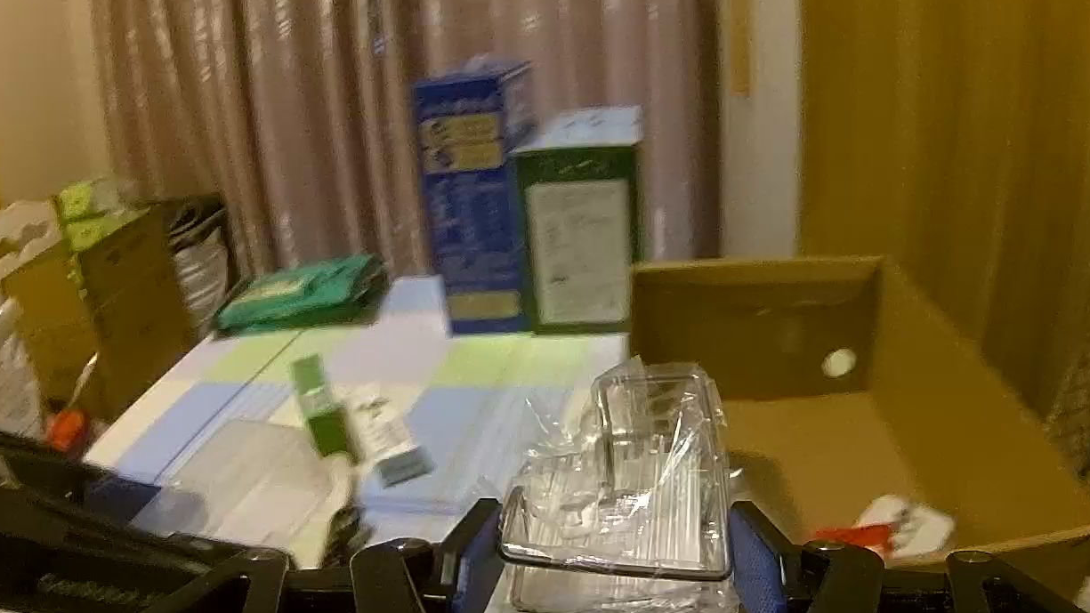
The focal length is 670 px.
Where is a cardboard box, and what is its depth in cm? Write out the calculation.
Location: (574, 175)
Edges: (520, 219), (640, 219)
Size in the image = 640 - 520 = 120 px
True size: about 11.8 cm
Distance from the camera = focal length * true size / size in the image = 670 * 11.8 / 120 = 65.9 cm
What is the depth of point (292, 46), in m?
1.470
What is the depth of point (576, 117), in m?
0.785
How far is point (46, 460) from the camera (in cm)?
17.7
